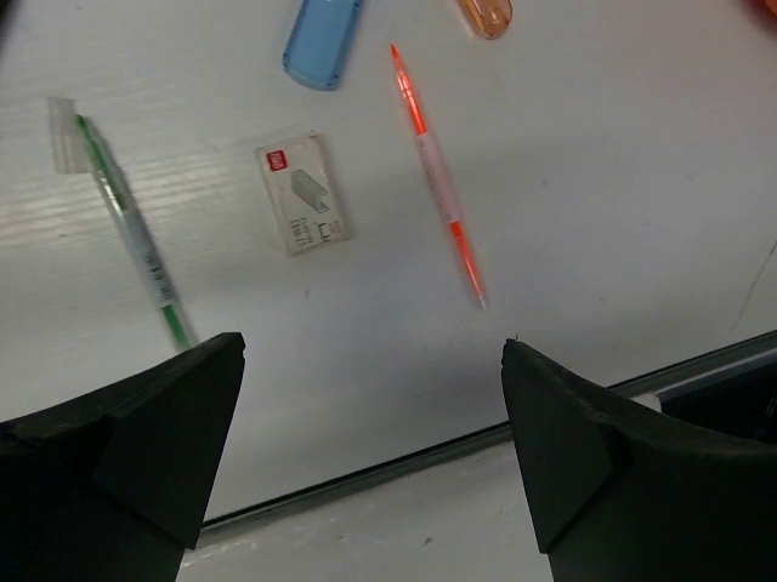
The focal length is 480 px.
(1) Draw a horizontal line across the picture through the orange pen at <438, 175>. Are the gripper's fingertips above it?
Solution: No
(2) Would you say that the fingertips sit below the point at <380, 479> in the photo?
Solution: No
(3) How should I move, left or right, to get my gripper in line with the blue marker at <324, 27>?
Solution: Left
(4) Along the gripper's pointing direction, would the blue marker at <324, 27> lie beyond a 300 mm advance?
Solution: No
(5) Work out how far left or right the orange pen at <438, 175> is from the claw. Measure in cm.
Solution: Right: 3.2 cm
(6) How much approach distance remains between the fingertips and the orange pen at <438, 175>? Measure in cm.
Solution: 12.7 cm
